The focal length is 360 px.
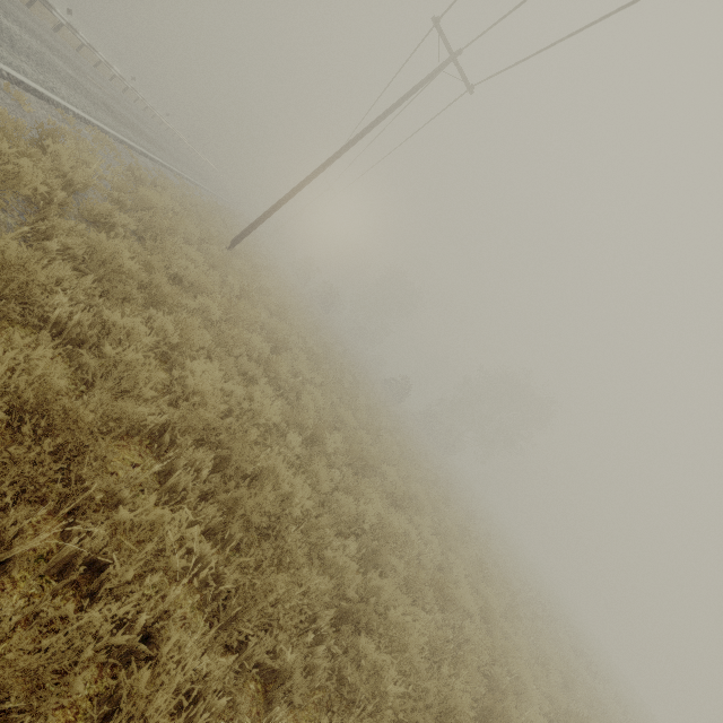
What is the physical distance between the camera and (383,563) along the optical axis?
17.9 feet

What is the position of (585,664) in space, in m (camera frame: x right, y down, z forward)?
(9.07, 12.26, 14.62)

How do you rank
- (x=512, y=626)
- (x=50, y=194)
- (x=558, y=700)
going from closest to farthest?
(x=50, y=194) → (x=558, y=700) → (x=512, y=626)

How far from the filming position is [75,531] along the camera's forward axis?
87.6 inches

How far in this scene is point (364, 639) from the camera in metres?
3.65

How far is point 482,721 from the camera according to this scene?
490cm

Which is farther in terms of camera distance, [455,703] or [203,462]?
[455,703]

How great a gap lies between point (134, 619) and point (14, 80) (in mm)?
10580

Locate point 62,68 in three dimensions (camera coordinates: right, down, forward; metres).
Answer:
(-9.61, -9.43, 11.62)

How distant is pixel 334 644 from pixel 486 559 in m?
13.4

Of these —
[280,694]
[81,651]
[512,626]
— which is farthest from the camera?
[512,626]

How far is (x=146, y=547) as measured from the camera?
2.50 metres

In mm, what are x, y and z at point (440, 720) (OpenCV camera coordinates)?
(865, 3951, 3982)

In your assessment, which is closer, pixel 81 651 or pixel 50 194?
pixel 81 651

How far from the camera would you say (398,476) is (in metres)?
11.4

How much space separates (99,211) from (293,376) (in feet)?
17.5

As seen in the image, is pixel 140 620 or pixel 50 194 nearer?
pixel 140 620

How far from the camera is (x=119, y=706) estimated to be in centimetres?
192

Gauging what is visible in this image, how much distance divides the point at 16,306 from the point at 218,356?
9.17 feet

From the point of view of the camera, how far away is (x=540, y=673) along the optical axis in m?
8.59

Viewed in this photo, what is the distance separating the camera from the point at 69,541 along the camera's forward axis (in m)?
2.24
